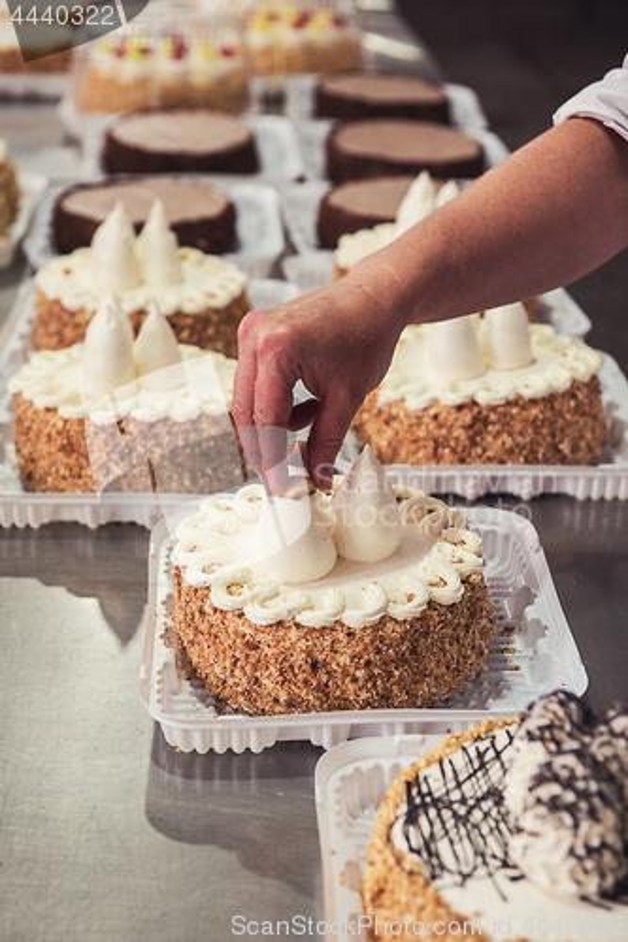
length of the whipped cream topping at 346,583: 19.3cm
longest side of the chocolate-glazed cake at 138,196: 18.7cm
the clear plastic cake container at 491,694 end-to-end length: 27.9cm
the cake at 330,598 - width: 19.4cm
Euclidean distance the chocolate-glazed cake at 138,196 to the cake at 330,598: 80.4cm
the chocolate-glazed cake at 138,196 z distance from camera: 163.9cm
